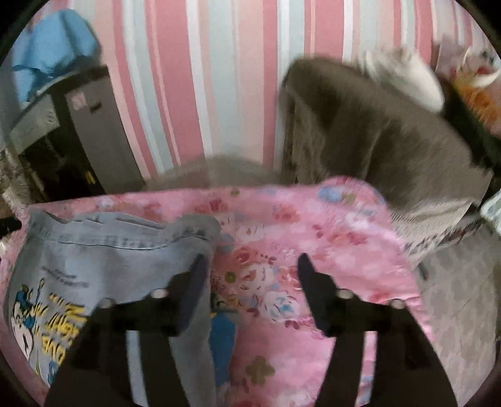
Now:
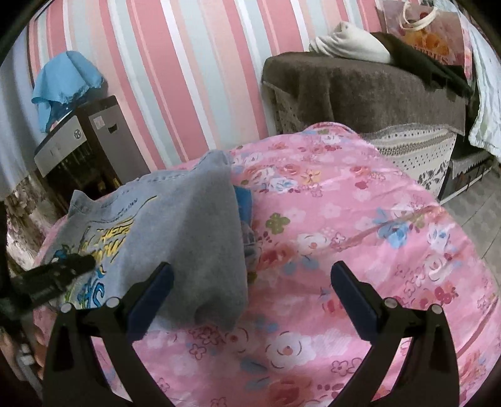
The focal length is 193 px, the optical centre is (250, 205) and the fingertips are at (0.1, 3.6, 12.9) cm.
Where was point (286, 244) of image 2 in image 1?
[263, 398]
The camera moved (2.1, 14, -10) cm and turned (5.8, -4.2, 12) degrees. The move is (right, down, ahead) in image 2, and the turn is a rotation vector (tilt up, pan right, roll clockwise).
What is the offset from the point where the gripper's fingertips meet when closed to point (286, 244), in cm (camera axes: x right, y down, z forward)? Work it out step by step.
In image 1: (263, 398)
Lens distortion: too large to triangulate
Estimated depth ≈ 18.7 cm
Right of the camera = (x - centre x) * depth / focal length = (286 - 250) * 18.7 / 193 = 3.5 cm
Down from the camera = (y - centre y) * depth / focal length = (244 - 205) * 18.7 / 193 = 3.8 cm
From the fingertips = (right, down, depth) - fingertips = (3.5, 3.8, 18.7) - (0.1, 3.6, 12.9) = (3.4, 0.2, 5.8) cm
Would the fingertips close on that exact spot? no
